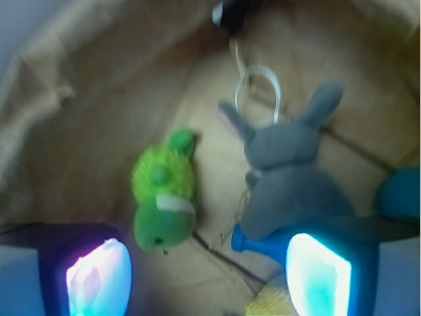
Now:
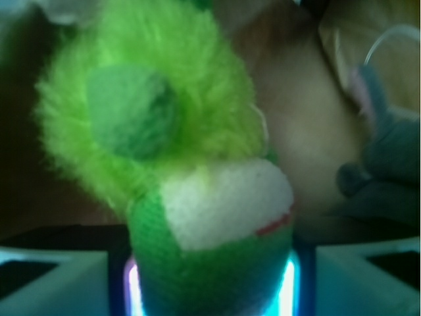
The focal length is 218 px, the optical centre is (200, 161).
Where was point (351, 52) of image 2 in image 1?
[258, 61]
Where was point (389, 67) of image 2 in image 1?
[288, 71]
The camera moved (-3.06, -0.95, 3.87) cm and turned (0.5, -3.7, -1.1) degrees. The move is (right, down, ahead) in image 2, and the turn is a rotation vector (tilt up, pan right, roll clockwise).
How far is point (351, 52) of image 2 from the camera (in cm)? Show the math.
In image 1: (258, 61)
Lens distortion: too large to triangulate
Depth ≈ 11.2 cm
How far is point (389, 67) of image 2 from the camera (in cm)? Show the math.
In image 1: (288, 71)
Lens distortion: too large to triangulate
Depth ≈ 10.6 cm
